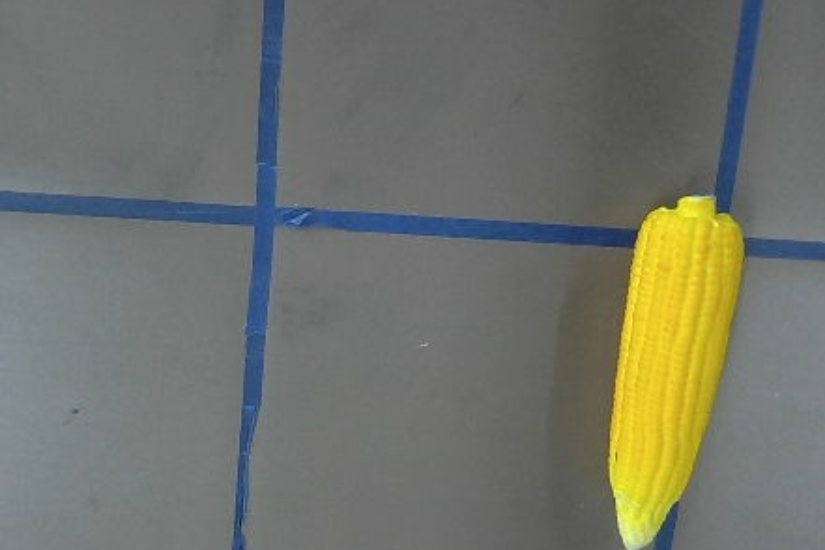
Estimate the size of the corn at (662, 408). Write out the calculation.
Physical span ≈ 18.5 cm
Edges: (640, 547), (698, 196)
Span in pixels = √((698 - 640)² + (547 - 196)²) = 356 px
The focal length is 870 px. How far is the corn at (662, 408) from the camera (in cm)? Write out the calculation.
Depth = focal length × physical span / span in pixels = 870 × 18.5 / 356 = 45.2 cm
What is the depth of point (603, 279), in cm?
45.7
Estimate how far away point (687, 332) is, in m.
0.42
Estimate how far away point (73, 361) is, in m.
0.45
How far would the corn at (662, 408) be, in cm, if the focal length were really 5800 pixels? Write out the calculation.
Depth = focal length × physical span / span in pixels = 5800 × 18.5 / 356 = 301.4 cm
